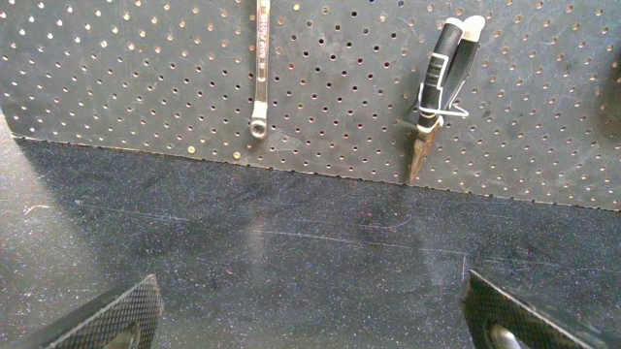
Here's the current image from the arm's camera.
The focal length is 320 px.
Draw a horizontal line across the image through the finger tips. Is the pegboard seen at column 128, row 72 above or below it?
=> Above.
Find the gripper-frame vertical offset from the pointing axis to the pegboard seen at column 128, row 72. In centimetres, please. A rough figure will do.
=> Up by 3 centimeters.
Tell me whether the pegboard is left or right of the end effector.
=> Left.
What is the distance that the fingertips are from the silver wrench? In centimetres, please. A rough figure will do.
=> 23 centimeters.
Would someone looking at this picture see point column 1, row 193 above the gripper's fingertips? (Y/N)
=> Y.
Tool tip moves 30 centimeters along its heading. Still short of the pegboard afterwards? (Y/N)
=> N.
